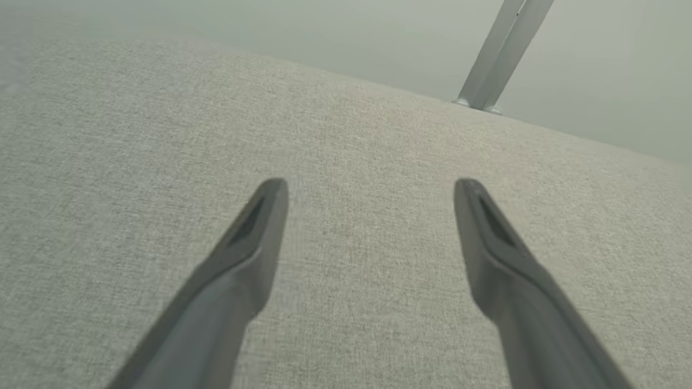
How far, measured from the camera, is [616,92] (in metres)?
0.710

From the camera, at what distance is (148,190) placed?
0.714ft

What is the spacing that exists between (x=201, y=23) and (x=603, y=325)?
2.103 feet

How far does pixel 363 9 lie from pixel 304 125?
1.313 feet

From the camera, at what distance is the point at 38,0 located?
0.610 m

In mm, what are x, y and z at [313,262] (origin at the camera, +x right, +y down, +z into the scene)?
(-16, 34, 211)

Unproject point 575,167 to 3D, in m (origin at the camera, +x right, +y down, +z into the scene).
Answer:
(0.204, -0.024, 0.363)

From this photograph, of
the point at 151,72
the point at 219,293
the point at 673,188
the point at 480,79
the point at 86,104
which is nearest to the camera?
the point at 219,293

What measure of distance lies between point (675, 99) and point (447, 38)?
17.51 inches

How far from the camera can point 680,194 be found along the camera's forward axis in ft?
1.260

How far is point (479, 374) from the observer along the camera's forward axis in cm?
19.1

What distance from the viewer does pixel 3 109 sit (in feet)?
0.777

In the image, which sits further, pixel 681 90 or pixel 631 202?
pixel 681 90

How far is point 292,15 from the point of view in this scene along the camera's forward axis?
0.623 m

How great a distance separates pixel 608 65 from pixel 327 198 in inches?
26.21

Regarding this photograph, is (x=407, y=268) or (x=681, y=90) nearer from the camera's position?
(x=407, y=268)

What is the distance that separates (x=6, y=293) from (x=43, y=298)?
0.014m

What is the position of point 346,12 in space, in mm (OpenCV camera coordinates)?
(0, -279, 619)

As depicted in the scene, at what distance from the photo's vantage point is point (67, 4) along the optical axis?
61.4cm

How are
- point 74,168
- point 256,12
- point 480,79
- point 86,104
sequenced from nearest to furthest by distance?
point 74,168, point 86,104, point 256,12, point 480,79

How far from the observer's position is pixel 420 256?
23.2 centimetres

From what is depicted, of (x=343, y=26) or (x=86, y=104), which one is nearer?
(x=86, y=104)

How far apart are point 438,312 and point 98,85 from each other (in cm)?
25.6
